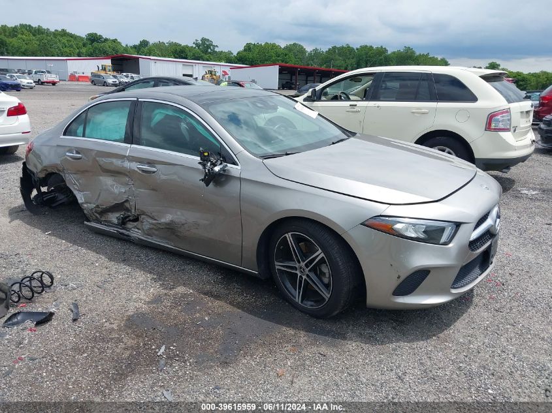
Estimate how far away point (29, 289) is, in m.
3.633
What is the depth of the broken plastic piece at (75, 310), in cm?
335.5
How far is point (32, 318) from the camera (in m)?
3.248
